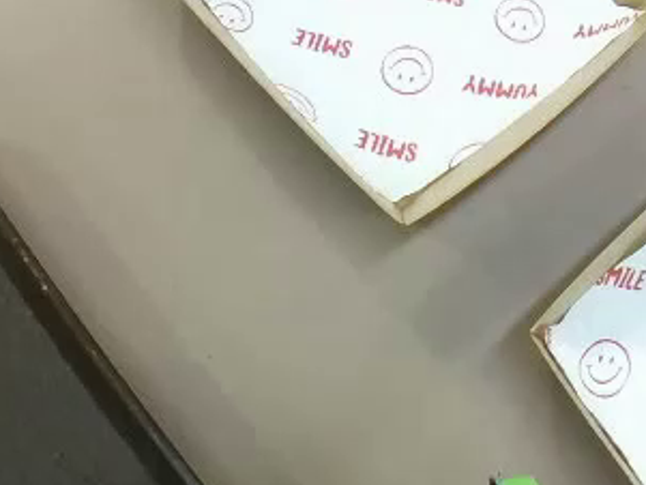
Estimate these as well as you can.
(1) How far is the point at (x=258, y=269) from the point at (x=567, y=237)? Answer in inches.
Solution: 4.0in
(2) Estimate the distance between the camera and the point at (x=567, y=237). Answer in inches.
Solution: 9.8in
(3) How far does the point at (x=391, y=48) sit from the point at (x=350, y=322)? Answer in inches.
Solution: 3.7in
(4) What's the depth to the point at (x=413, y=404)? Answer in inches.
Solution: 9.5in
(5) How far is the point at (x=338, y=333) from me, looking through this camera? Answer in inches.
Solution: 9.7in
